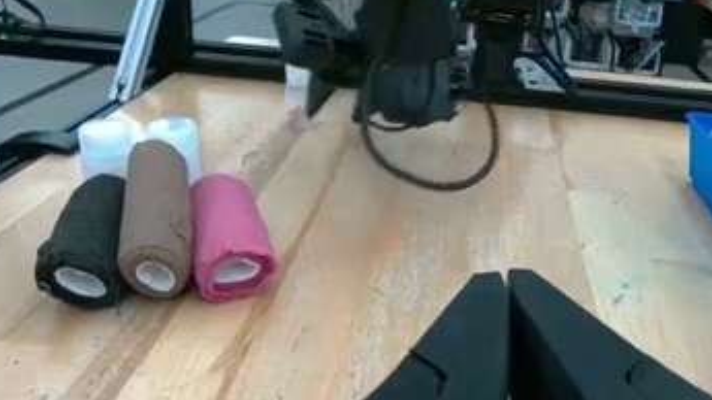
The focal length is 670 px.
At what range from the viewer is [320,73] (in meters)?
0.522

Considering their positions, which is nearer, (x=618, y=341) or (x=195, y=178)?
(x=618, y=341)

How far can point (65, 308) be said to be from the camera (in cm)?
37.9

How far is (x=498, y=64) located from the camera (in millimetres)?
710

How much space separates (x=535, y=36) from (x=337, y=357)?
1.642ft

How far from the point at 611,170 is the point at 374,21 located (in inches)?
10.90

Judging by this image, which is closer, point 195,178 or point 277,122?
point 195,178

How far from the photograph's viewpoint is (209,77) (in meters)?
0.766

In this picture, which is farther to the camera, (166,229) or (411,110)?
(411,110)

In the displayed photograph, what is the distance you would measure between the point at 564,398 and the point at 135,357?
310mm

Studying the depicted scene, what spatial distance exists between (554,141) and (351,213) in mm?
251

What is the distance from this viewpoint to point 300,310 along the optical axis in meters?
0.380

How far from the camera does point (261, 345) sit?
353mm

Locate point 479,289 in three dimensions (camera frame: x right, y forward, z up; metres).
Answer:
(0.018, 0.095, -0.013)

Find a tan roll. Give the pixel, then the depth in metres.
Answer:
(155,217), 0.386 metres

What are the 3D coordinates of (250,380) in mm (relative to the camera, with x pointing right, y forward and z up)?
(-49, 329, -87)

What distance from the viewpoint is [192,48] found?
30.87 inches

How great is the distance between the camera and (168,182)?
41.7cm
